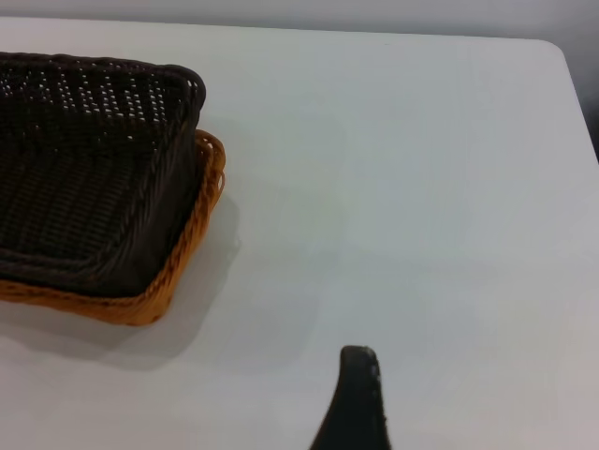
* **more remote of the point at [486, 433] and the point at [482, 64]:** The point at [482, 64]
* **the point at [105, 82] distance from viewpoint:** 0.51 m
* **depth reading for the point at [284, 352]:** 0.50 m
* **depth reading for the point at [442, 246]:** 0.56 m
